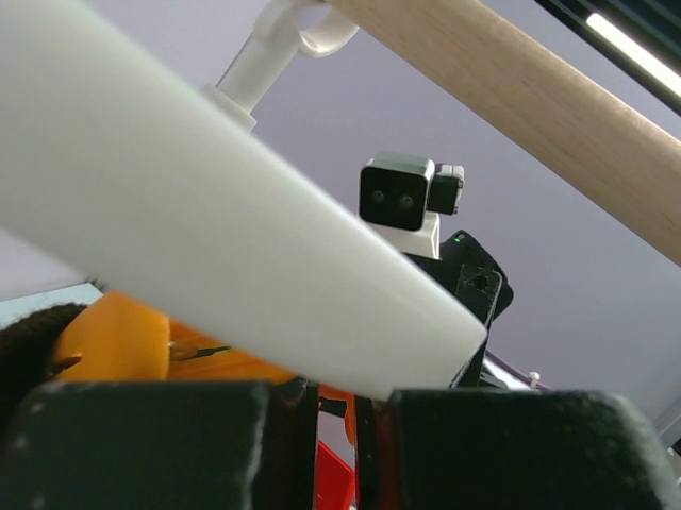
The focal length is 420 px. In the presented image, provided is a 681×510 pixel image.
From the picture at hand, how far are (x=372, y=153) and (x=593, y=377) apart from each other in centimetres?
56.7

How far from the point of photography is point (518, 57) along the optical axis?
0.11m

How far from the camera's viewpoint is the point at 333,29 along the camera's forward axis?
0.14 m

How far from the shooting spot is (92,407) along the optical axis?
3.4cm

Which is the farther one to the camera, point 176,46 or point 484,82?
point 176,46

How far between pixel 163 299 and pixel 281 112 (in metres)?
0.78

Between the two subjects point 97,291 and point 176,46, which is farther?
point 97,291

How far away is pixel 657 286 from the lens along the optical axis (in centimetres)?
69.9

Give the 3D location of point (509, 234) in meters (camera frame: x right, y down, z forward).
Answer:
(0.298, -0.040, 0.739)

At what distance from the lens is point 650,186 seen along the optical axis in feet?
0.37

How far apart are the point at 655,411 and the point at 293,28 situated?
35.26 inches

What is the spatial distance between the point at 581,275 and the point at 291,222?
30.90 inches

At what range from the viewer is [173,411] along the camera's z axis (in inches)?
1.33

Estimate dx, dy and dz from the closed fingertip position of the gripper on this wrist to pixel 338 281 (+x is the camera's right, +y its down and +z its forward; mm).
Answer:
(1, -14, -81)

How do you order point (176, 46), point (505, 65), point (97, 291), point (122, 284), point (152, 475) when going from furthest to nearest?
point (97, 291) → point (176, 46) → point (505, 65) → point (122, 284) → point (152, 475)

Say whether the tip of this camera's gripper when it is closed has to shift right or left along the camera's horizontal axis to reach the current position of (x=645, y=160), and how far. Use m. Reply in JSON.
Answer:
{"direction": "right", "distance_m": 0.084}

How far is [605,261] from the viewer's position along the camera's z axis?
0.71m

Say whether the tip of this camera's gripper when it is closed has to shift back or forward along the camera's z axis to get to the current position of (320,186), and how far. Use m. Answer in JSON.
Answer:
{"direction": "forward", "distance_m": 0.643}

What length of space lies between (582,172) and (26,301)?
83.2 centimetres

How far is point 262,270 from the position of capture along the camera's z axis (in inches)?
2.53

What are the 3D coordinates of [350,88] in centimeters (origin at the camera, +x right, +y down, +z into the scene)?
(1.7, -30.8, 76.3)

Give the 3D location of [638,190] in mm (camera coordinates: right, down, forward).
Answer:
(83, -18, 114)

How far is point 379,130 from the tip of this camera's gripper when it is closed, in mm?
666

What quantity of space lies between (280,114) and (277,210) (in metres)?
0.78

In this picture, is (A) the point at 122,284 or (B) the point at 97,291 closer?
(A) the point at 122,284

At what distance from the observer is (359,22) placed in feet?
0.43

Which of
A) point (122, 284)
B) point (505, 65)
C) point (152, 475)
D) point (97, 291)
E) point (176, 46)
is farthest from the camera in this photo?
point (97, 291)
